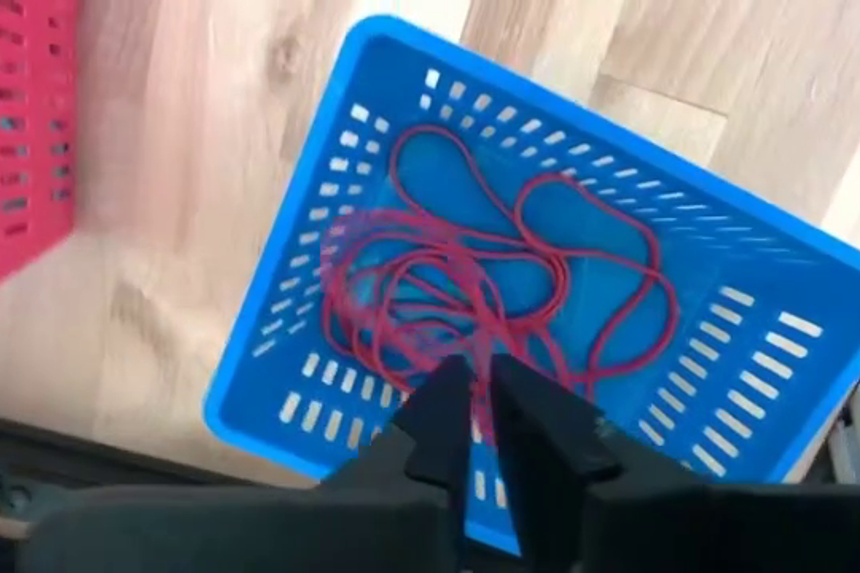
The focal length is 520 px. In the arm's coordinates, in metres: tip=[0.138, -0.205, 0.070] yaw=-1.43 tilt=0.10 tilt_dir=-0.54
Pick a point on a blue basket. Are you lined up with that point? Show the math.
Blue basket: pixel (792, 301)
Going straight down, the gripper lands at: (442, 288)
Error right in the picture ≈ 0.100 m
Error up in the picture ≈ 0.004 m
Picture right, in the arm's axes = (cos(yaw), sin(yaw)) = (cos(-1.43), sin(-1.43)) = (0.140, -0.990)
Picture up, in the arm's axes = (-sin(yaw), cos(yaw)) = (0.990, 0.140)
Move = error right · picture right + error up · picture up = 0.100 · (0.140, -0.990) + 0.004 · (0.990, 0.140) = (0.018, -0.098) m
New position = tip + move = (0.138, -0.205) + (0.018, -0.098) = (0.156, -0.303) m
Distance to move = √(0.018² + (-0.098)²) = 0.100 m
Lined up (within 0.02 m)? 0.100 ≥ 0.02, so no
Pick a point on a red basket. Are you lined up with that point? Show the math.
Red basket: pixel (13, 62)
Going straight down, the gripper lands at: (442, 288)
Error right in the picture ≈ -0.114 m
Error up in the picture ≈ 0.071 m
Picture right, in the arm's axes = (cos(yaw), sin(yaw)) = (cos(-1.43), sin(-1.43)) = (0.140, -0.990)
Picture up, in the arm's axes = (-sin(yaw), cos(yaw)) = (0.990, 0.140)
Move = error right · picture right + error up · picture up = -0.114 · (0.140, -0.990) + 0.071 · (0.990, 0.140) = (0.054, 0.123) m
New position = tip + move = (0.138, -0.205) + (0.054, 0.123) = (0.192, -0.082) m
Distance to move = √(0.054² + 0.123²) = 0.134 m
Lined up (within 0.02 m)? 0.134 ≥ 0.02, so no
